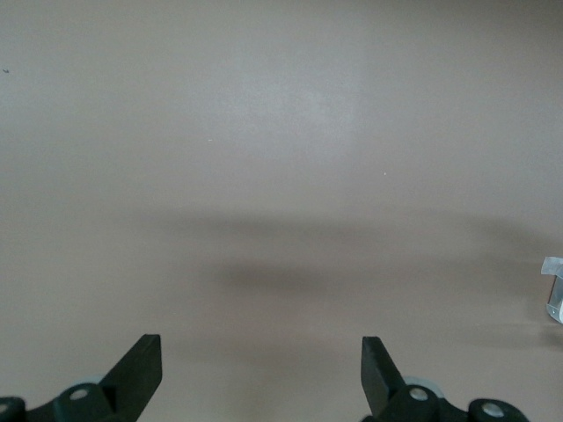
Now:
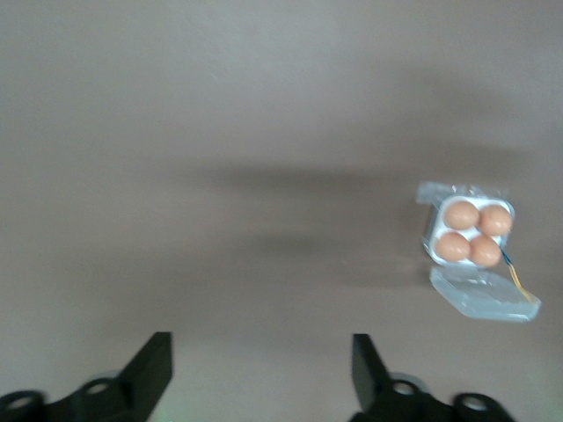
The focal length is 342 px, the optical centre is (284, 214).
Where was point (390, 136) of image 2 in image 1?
[520, 219]
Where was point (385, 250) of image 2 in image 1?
[514, 314]
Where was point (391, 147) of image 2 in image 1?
[521, 228]
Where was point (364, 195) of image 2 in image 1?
[497, 267]
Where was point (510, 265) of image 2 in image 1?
out of view
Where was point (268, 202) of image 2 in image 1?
[418, 272]
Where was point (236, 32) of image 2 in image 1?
[404, 141]
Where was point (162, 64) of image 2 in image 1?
[345, 164]
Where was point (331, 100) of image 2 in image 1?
[474, 192]
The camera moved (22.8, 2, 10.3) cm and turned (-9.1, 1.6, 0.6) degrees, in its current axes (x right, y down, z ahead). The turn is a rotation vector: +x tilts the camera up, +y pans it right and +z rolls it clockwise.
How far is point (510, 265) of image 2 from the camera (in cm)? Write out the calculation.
In image 1: out of view, so can't triangulate
Depth ≈ 51.4 cm
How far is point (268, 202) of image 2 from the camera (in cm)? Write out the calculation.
In image 1: (418, 272)
Lens distortion: small
With the camera's turn undone = (418, 272) rotated by (9.1, -1.6, -0.6) degrees = (406, 216)
Disparity in x = 406 - 268 = 138 px
Pixels from centre = 406 - 284 = 122 px
Depth = (focal length · move right - pixels from centre · move ahead) / disparity = (342 · 22.8 - 122 · 10.3) / 138 = (7797.6 - 1256.6) / 138 = 6541 / 138 = 47.4 cm
